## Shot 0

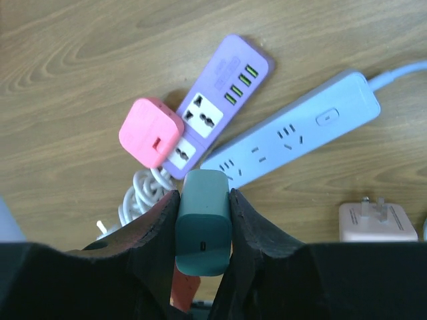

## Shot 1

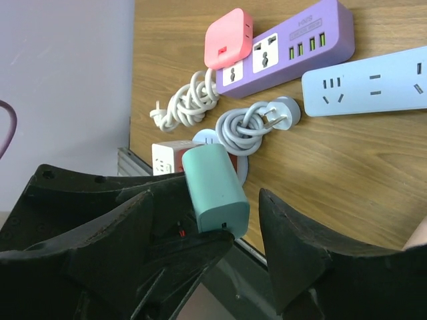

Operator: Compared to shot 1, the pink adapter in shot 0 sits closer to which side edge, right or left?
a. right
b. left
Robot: b
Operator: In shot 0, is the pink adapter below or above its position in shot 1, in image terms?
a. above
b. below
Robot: b
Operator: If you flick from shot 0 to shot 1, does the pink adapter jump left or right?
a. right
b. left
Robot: a
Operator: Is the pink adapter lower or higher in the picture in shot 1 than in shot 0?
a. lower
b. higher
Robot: b
